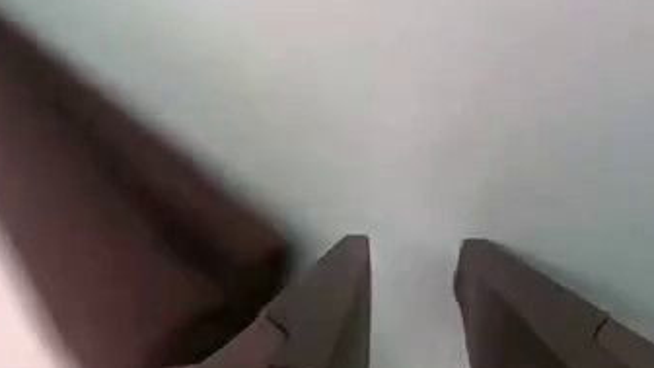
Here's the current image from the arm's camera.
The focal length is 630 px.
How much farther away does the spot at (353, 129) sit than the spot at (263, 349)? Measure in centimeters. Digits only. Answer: 5.7
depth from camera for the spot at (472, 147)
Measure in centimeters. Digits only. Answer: 10.8
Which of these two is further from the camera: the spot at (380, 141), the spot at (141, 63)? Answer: spot at (141, 63)
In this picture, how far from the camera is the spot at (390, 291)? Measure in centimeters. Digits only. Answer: 12.0
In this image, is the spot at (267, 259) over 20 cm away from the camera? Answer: Nope.
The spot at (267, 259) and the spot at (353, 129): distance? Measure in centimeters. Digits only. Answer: 3.5
